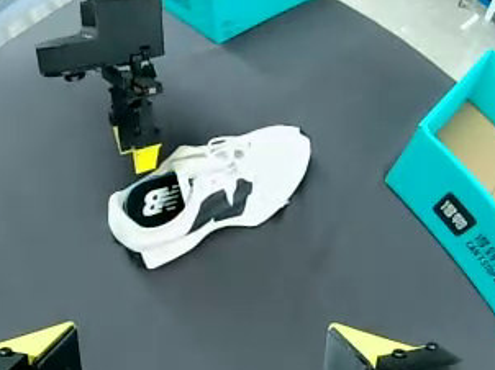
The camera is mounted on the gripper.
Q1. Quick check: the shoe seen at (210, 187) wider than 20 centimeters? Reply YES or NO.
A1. NO

